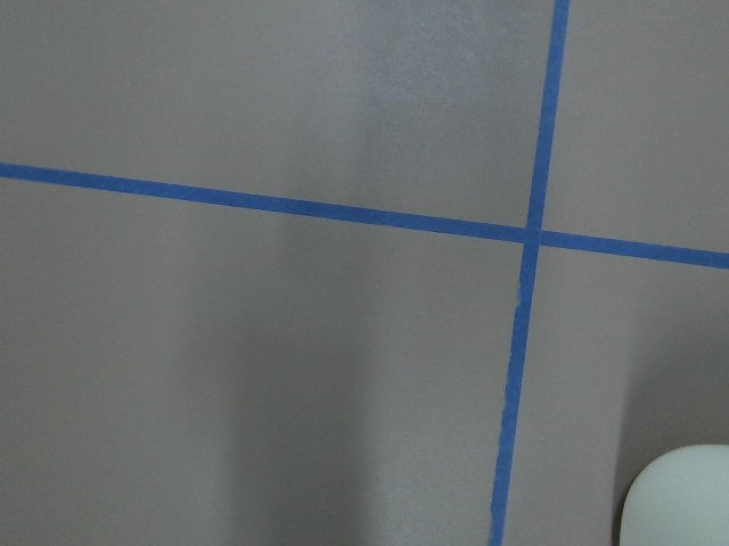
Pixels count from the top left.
> For this image, determine the depth of point (399, 222). (in metres)
0.350m
> Taking depth into account, what's the distance between point (616, 43) and point (703, 187)? (in metres)
0.110m
> Can you tell how far point (215, 184) is from the camera? (in metres)
0.357m
> i need the depth for point (131, 269)
(in metres)
0.357m
> Can you tell how far point (616, 43) is from the camera? (in metres)
0.348m
> distance camera point (142, 40)
(in metres)
0.364m
> Give the depth of point (703, 187) relative to the camera. (in metres)
0.341m
> Give me the range from the camera to point (565, 183). (in metres)
0.346m
